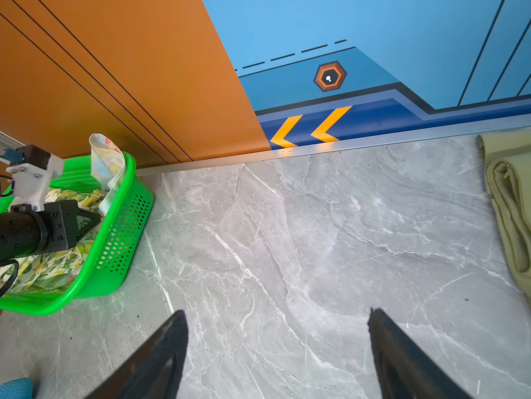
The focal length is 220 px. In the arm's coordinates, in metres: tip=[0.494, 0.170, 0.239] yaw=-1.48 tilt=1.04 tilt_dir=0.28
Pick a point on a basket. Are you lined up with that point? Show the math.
Basket: pixel (121, 224)
Where the gripper would land if it went straight down: (334, 336)
Offset right in the image: about -0.339 m
Offset up in the image: about 0.154 m
Image right, in the arm's axes = (cos(yaw), sin(yaw)) = (cos(-1.48), sin(-1.48)) = (0.091, -0.996)
Image up, in the arm's axes = (-sin(yaw), cos(yaw)) = (0.996, 0.091)
Move = offset right * image right + offset up * image up = -0.339 * (0.091, -0.996) + 0.154 * (0.996, 0.091) = (0.123, 0.352) m
Target = tip + move = (0.494, 0.170) + (0.123, 0.352) = (0.617, 0.522) m
Distance to move = sqrt(0.123^2 + 0.352^2) = 0.373 m
Lined up (within 0.02 m)? 0.373 >= 0.02, so no
